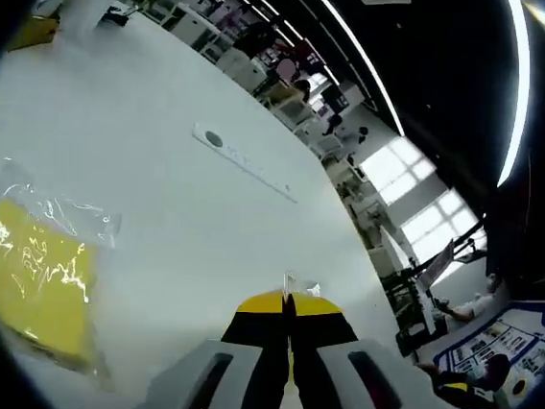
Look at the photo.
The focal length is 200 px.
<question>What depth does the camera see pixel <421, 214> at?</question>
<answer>roughly 154.1 in</answer>
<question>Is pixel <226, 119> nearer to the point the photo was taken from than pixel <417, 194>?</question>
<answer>yes</answer>
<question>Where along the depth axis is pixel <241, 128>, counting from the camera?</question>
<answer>roughly 19.7 in</answer>
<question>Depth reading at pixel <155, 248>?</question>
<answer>roughly 6.4 in</answer>
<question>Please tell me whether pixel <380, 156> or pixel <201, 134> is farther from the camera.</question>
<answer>pixel <380, 156></answer>
